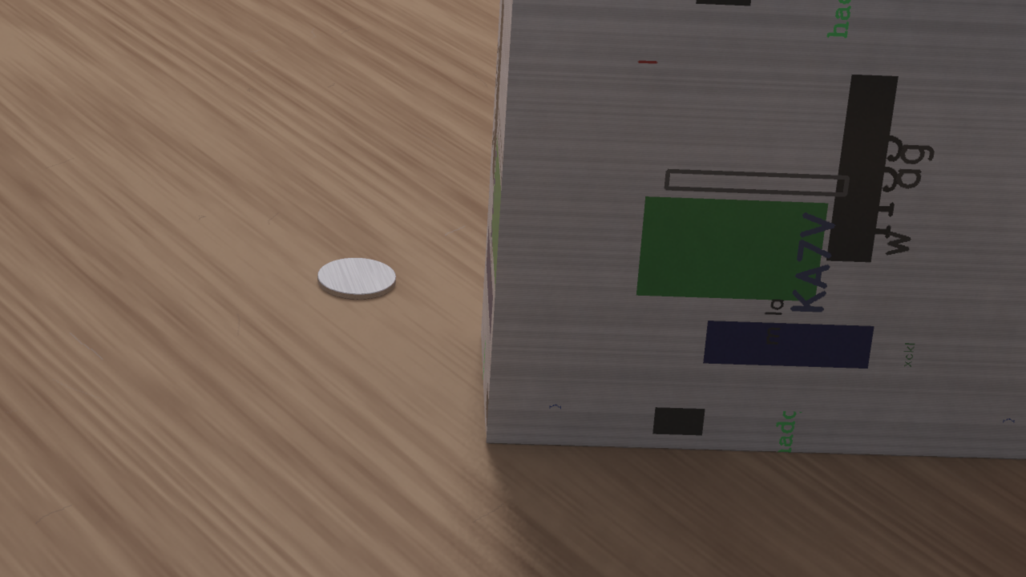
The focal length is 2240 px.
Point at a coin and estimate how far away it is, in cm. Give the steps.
Pixel: (357, 278)
Edges: (317, 278), (395, 278)
Size in pixels = 395 - 317 = 78 px
Real size ≈ 2.3 cm
Distance from the camera = focal length * real size / size in pixels = 2240 * 2.3 / 78 = 66.1 cm
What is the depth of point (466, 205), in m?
0.726
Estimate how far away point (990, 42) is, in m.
0.547
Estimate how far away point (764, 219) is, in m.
0.568
